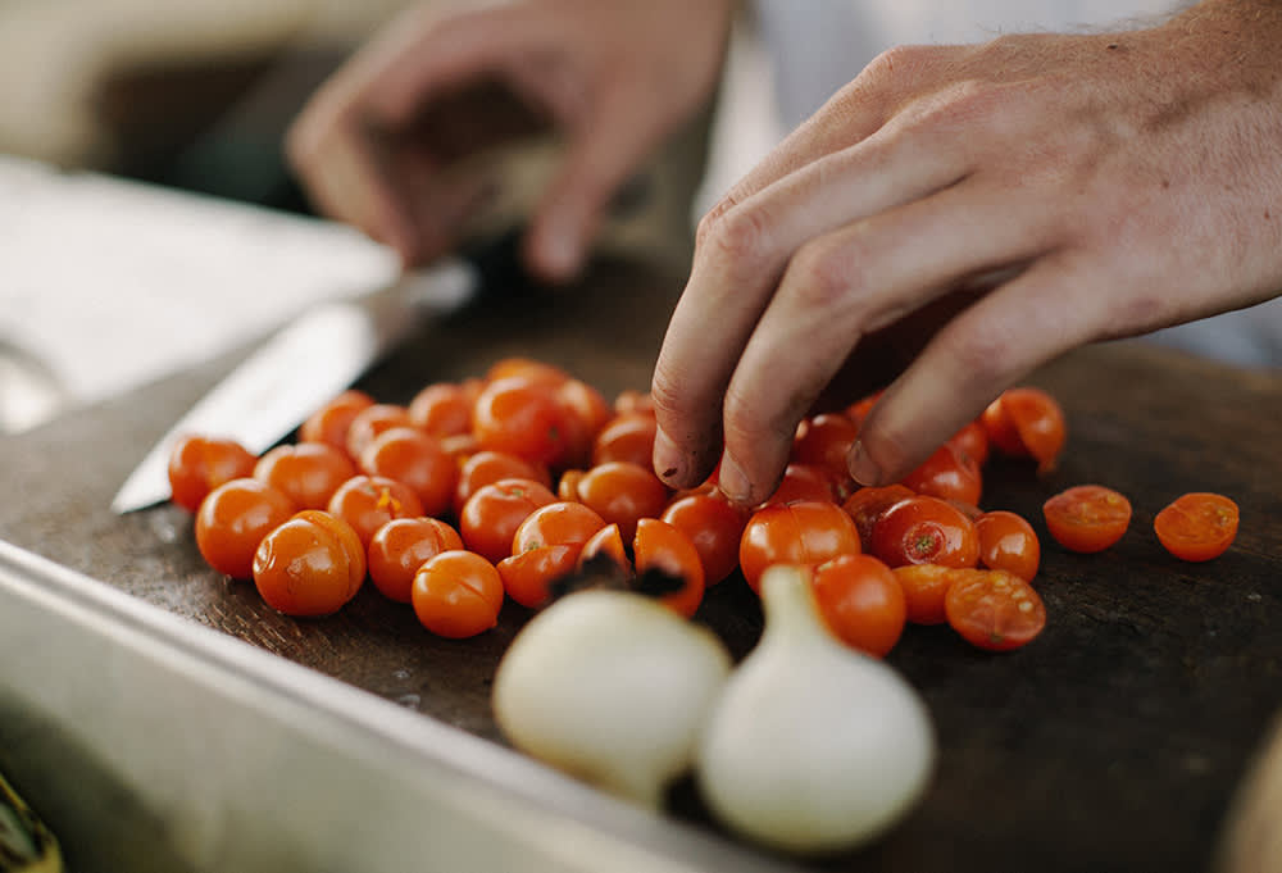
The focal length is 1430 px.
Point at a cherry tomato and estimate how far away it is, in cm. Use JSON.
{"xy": [795, 537], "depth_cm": 30.9}
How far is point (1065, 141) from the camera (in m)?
0.296
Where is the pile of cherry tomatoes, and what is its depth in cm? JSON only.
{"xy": [600, 496], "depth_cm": 34.7}
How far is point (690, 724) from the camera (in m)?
0.251
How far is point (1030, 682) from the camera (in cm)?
29.5
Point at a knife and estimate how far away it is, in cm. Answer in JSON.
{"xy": [323, 360], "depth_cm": 47.0}
